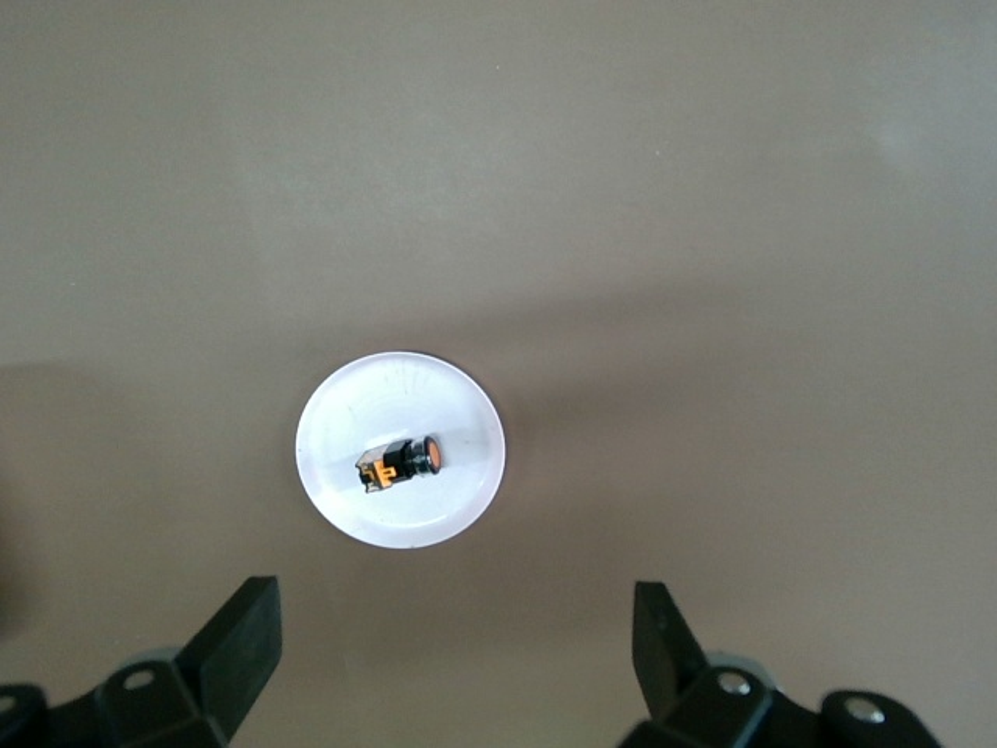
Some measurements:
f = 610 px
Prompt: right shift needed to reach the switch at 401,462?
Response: No.

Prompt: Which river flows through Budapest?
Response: The Danube

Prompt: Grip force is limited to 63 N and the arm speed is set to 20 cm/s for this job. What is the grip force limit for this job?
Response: 63 N

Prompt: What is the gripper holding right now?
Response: Nothing

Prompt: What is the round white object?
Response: A plate

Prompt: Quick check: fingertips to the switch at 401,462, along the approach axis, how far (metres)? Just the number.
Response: 0.351

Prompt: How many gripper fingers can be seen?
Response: There are two gripper fingers in view.

